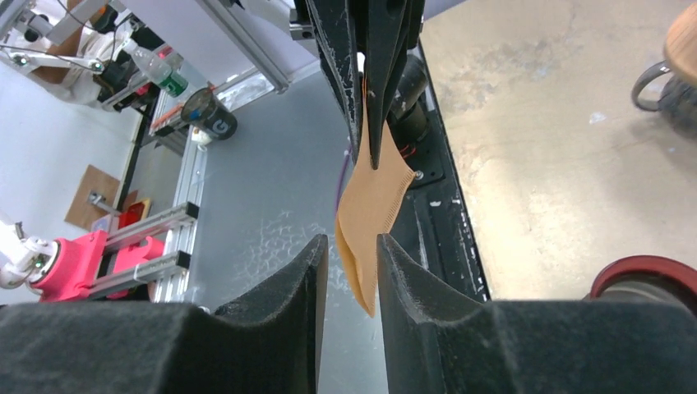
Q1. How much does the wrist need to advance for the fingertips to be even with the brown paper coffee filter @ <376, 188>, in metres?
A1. about 0.052 metres

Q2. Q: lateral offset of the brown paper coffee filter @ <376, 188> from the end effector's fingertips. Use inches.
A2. right by 0.5 inches

